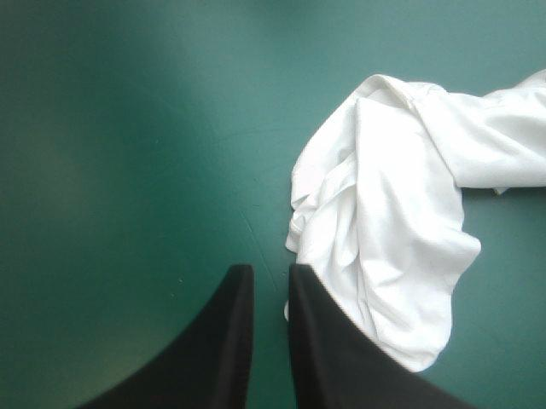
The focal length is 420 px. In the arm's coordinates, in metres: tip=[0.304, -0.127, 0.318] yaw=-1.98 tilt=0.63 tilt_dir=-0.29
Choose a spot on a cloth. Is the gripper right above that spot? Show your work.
Cloth: at (380, 175)
Going straight down, the gripper lands at: (297, 295)
Offset right in the picture: about 0.070 m
Offset up in the picture: about 0.092 m
Picture right, in the arm's axes = (cos(yaw), sin(yaw)) = (cos(-1.98), sin(-1.98)) = (-0.398, -0.917)
Picture up, in the arm's axes = (-sin(yaw), cos(yaw)) = (0.917, -0.398)
Move = offset right * picture right + offset up * picture up = 0.070 * (-0.398, -0.917) + 0.092 * (0.917, -0.398) = (0.057, -0.101) m
Goal = tip + move = (0.304, -0.127) + (0.057, -0.101) = (0.361, -0.228) m
Length of the move = sqrt(0.057^2 + (-0.101)^2) = 0.116 m
Lined up (within 0.02 m)? 0.116 >= 0.02, so no
